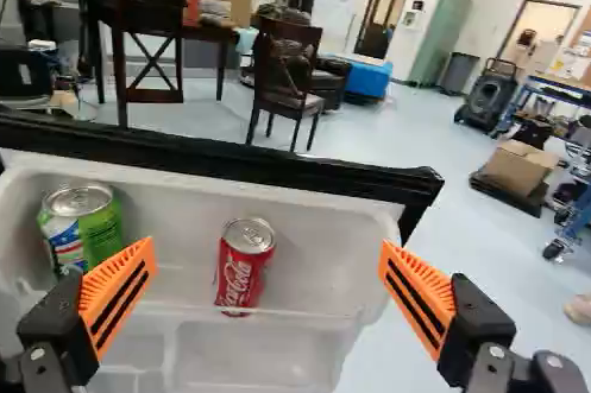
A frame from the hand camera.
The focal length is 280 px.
Query: Name the side of the shiny red can located at (244, 267) where the round green can located at (85, 228) is, right or left.
Result: Left
Query: For a person standing where the camera is and facing the same way, which hand, right or left, is nearer to the round green can located at (85, 228)?
Result: Left
